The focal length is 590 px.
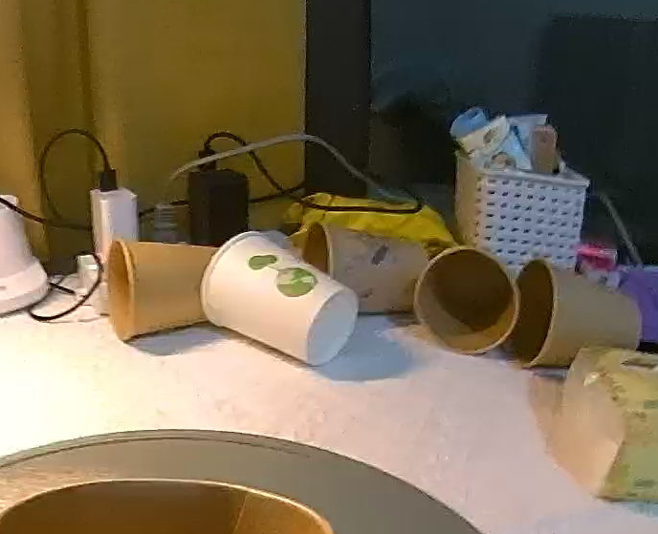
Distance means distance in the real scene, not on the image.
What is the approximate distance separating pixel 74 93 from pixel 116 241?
16.3 cm

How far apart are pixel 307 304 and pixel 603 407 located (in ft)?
0.584

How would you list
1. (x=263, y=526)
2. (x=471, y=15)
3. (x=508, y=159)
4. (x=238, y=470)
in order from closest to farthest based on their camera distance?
(x=263, y=526) → (x=238, y=470) → (x=508, y=159) → (x=471, y=15)

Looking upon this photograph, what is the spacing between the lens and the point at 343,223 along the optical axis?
468 mm

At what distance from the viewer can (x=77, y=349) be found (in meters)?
0.365

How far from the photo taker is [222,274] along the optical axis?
372 mm

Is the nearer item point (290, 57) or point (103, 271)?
point (103, 271)

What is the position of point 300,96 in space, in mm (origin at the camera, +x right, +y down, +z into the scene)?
(-18, -146, 492)

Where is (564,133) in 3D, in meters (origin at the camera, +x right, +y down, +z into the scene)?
(0.301, -0.176, 0.689)

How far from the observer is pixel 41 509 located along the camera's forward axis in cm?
10.4

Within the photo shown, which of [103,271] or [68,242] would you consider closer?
[103,271]

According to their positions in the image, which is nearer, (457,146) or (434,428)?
(434,428)

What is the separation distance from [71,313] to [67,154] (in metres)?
0.141

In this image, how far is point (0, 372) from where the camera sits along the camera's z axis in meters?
0.328

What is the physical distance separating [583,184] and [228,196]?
0.286 meters

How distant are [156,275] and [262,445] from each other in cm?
14.1

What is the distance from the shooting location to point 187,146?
476mm

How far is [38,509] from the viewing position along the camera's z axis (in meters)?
0.104

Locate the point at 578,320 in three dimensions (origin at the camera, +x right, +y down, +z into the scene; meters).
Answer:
(0.163, 0.026, 0.359)

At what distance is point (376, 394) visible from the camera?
1.130 feet

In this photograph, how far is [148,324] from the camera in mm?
371

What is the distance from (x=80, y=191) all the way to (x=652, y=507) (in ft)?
1.543

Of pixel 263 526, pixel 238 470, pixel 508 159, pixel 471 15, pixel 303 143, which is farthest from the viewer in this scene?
pixel 471 15
